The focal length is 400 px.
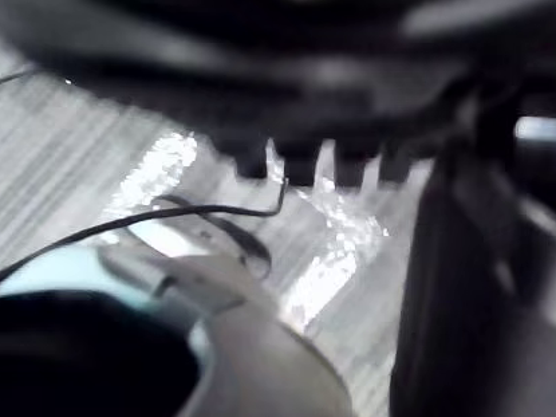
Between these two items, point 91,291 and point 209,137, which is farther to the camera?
point 91,291

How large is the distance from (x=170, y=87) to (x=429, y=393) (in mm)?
58

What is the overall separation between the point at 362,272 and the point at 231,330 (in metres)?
0.556

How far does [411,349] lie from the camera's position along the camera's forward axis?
63 mm

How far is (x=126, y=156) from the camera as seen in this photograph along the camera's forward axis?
669 mm

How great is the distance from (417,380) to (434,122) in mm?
40

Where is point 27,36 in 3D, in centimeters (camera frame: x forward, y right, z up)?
(5.7, -3.2, 2.2)

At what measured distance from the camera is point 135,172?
666 mm

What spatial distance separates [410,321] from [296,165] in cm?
4.8

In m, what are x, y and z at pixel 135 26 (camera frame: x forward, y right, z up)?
(0.052, -0.017, 0.022)

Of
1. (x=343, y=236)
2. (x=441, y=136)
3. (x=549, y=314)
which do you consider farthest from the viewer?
(x=343, y=236)

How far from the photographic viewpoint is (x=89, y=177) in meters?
0.675

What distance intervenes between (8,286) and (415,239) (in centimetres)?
8.8

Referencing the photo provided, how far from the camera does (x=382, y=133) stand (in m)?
0.064

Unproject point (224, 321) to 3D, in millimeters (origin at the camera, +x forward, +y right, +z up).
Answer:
(92, -12, -26)

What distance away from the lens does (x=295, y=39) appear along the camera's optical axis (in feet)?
0.163

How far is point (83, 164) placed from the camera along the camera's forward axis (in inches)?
26.55

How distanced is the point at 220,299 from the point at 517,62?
80 millimetres

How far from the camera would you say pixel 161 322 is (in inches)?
3.63

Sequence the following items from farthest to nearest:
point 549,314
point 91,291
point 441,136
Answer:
point 91,291 → point 441,136 → point 549,314

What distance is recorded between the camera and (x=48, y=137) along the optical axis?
0.677 m

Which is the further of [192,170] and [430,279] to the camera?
[192,170]

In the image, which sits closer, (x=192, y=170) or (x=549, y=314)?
(x=549, y=314)
